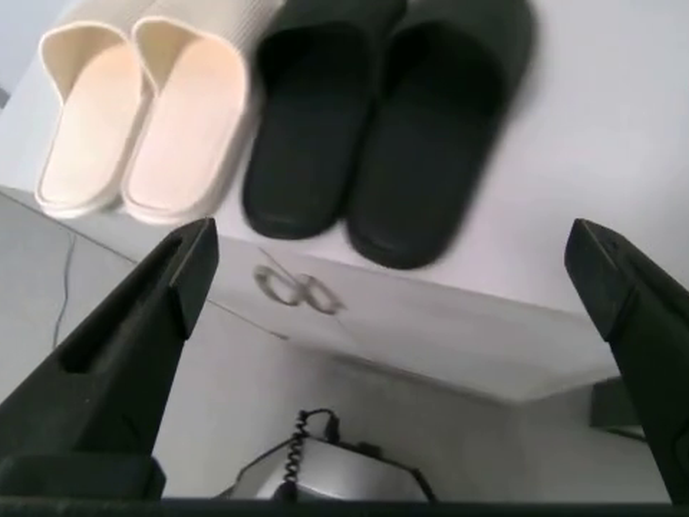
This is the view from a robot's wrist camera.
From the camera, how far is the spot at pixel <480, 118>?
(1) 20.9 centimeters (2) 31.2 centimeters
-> (2) 31.2 centimeters
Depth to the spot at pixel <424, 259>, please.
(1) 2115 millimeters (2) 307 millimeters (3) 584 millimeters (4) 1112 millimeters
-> (2) 307 millimeters
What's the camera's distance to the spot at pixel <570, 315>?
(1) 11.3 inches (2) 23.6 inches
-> (1) 11.3 inches
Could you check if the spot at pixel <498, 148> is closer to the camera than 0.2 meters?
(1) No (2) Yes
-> (1) No
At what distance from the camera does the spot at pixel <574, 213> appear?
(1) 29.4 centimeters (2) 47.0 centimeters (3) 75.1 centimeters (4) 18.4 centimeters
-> (1) 29.4 centimeters
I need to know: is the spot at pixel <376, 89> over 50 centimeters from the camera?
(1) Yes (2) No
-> (2) No
